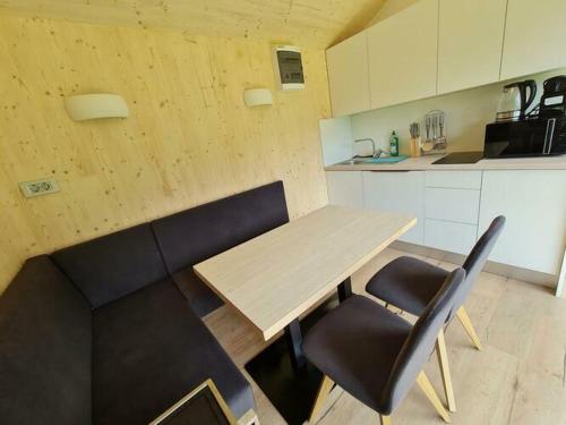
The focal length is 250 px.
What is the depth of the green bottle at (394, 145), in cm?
269.5
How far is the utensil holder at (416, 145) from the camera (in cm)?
249.8
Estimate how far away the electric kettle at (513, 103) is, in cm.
177.1
